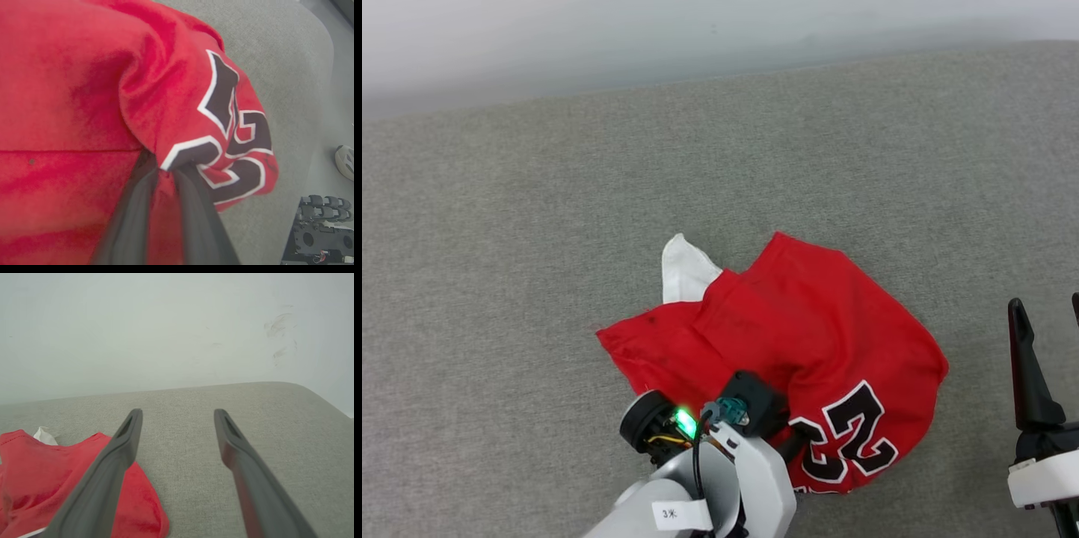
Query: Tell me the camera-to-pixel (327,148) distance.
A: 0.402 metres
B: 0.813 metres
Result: B
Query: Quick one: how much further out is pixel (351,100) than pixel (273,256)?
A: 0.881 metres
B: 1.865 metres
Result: A
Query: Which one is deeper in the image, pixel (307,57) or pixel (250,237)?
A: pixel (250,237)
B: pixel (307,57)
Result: B
